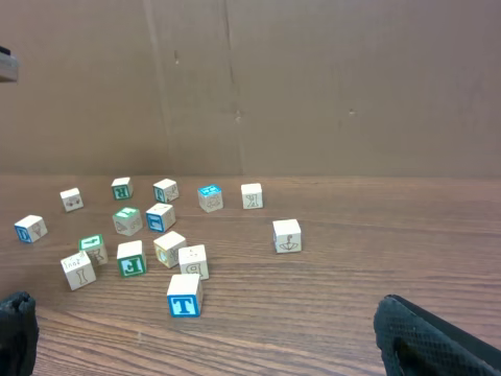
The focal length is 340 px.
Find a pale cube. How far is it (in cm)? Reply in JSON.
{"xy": [76, 264], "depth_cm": 40.0}
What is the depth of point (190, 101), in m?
0.618
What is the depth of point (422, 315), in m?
0.077
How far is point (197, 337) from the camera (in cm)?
31.7
